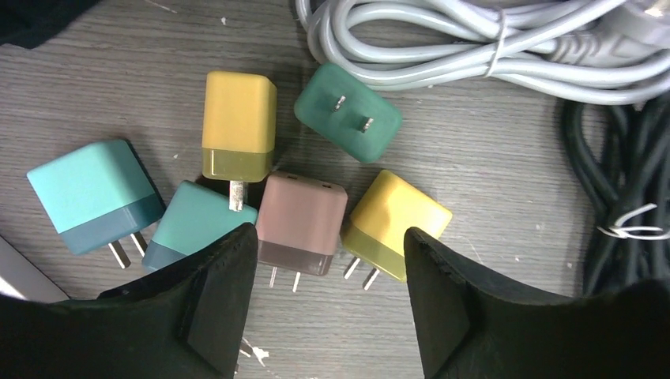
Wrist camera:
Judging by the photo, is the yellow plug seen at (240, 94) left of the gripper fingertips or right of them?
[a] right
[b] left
[b]
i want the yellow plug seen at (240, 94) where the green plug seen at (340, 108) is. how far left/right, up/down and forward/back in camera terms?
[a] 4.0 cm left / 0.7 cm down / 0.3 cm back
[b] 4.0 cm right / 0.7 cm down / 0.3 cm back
[b]
